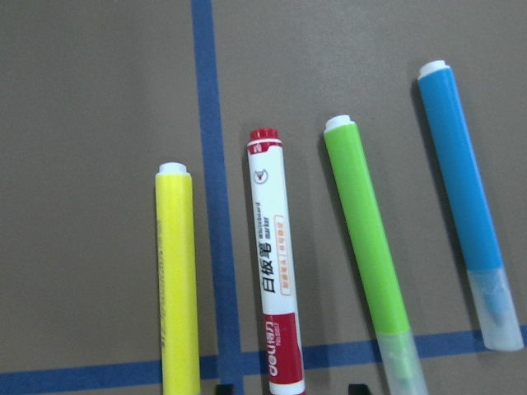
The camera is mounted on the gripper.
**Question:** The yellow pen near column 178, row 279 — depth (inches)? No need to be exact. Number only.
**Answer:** 6

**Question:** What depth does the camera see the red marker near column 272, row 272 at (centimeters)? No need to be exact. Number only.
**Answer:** 16

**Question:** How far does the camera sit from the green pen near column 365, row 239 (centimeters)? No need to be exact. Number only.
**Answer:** 17

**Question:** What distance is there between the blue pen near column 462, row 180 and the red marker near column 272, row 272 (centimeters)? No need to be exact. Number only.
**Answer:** 9

